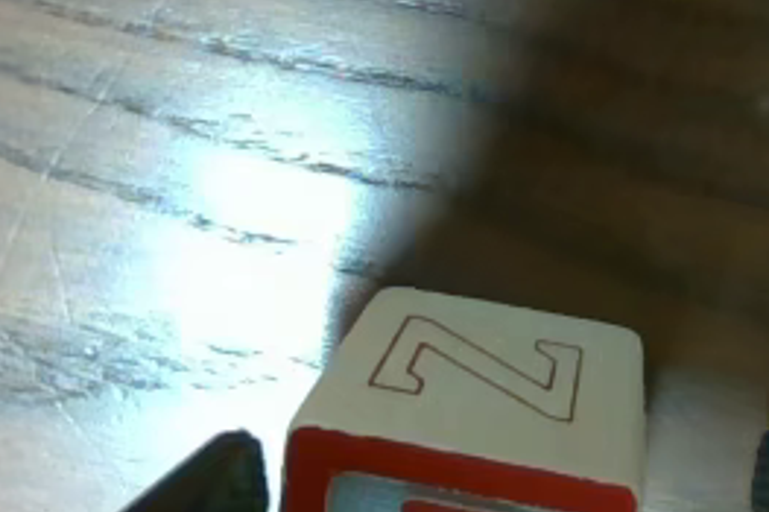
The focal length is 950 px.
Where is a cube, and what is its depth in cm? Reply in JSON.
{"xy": [466, 437], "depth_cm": 8.2}
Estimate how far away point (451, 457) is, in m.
0.08
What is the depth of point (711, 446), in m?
0.11
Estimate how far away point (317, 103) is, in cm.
10.3
